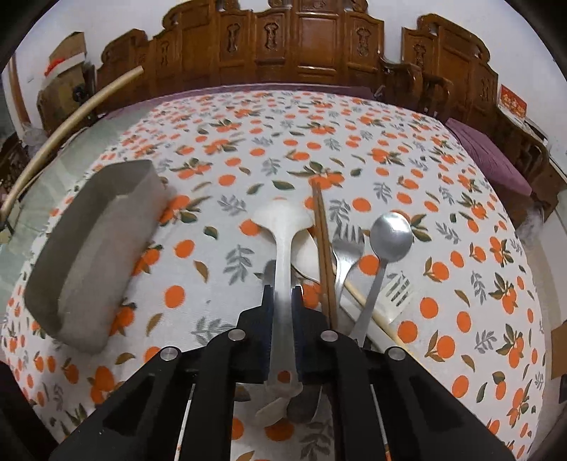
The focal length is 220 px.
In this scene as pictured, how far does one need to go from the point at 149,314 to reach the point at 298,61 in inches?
48.47

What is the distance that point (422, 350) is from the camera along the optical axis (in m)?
0.130

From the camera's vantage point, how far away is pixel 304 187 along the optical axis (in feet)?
0.788

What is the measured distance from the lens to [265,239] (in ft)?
0.649

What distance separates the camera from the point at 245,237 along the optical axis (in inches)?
7.87

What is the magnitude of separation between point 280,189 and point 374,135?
222 mm

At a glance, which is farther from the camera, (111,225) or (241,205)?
(241,205)

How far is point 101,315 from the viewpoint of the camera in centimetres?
13.0

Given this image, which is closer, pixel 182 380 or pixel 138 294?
pixel 182 380

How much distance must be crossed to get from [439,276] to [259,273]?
0.559ft

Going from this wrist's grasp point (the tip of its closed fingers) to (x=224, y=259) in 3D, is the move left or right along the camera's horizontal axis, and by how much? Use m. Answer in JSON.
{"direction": "left", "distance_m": 0.051}

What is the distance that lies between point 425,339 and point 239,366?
15.2cm

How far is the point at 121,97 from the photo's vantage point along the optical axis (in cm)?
104.9

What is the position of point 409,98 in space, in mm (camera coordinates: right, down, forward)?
(386, -426, 474)

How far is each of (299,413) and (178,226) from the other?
0.667ft

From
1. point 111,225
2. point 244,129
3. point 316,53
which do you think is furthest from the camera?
point 316,53

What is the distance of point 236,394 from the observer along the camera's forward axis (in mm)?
120

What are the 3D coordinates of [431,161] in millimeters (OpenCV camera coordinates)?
(252, -132, 289)

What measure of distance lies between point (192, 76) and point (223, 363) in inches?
57.47

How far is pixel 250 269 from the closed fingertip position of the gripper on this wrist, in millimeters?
59

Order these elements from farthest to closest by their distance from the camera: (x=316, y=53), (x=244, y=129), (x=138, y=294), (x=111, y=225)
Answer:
(x=316, y=53) > (x=244, y=129) > (x=138, y=294) > (x=111, y=225)

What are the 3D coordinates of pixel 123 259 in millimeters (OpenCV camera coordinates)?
(-146, 19, 162)

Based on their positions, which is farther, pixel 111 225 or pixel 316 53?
pixel 316 53

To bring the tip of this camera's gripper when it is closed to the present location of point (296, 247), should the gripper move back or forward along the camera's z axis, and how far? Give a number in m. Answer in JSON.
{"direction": "forward", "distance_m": 0.058}

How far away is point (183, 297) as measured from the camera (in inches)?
6.47

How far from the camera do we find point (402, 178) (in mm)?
254

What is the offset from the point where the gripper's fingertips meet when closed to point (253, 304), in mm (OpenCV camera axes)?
(-23, 13, 32)
